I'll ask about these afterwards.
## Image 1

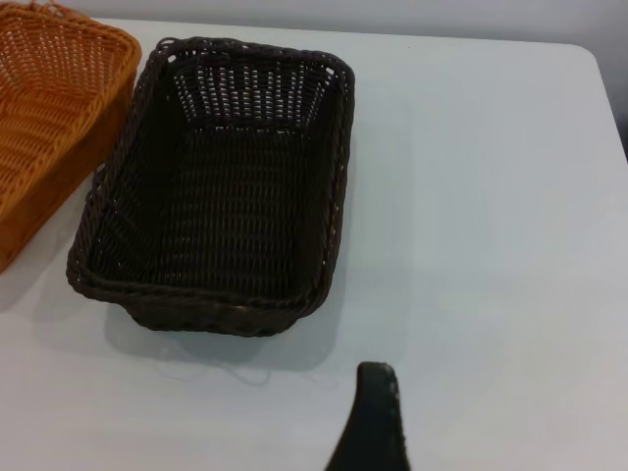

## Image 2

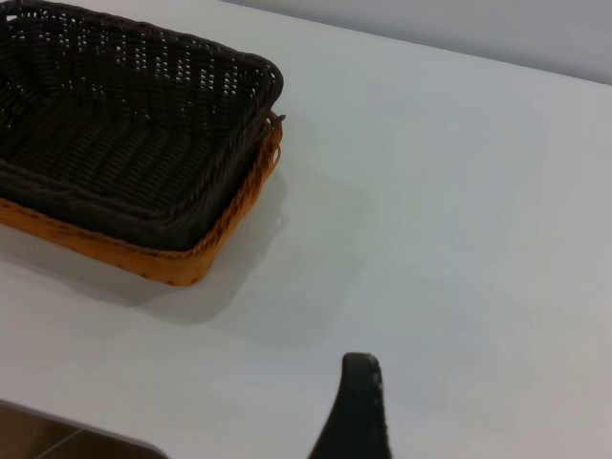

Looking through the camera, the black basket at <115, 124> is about 63.1 centimetres away.
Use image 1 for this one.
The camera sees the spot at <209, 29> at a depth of 74.2 centimetres.
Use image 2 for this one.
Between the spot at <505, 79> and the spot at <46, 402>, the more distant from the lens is the spot at <505, 79>.
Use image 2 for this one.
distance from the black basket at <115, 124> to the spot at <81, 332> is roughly 24.2 centimetres
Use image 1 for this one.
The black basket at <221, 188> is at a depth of 59.2 centimetres.
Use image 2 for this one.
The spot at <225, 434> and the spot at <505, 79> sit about 53.2 centimetres from each other.
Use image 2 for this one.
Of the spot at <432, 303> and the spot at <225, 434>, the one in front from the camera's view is the spot at <225, 434>.
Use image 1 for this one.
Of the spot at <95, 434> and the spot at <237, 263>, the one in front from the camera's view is the spot at <95, 434>.
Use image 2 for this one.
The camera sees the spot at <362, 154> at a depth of 63.4 centimetres.
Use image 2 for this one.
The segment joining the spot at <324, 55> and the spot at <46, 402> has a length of 49.5 centimetres.
